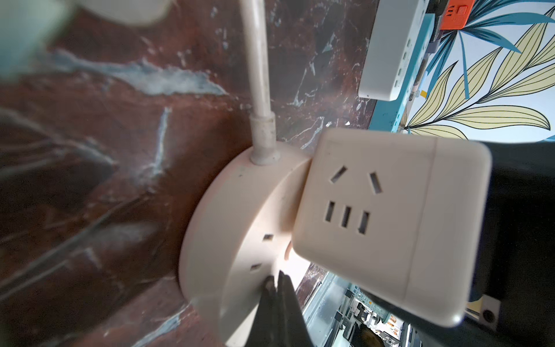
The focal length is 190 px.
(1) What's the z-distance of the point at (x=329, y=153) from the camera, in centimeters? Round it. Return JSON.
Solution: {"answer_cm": 8}
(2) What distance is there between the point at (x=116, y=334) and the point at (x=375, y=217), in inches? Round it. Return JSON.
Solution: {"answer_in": 4}
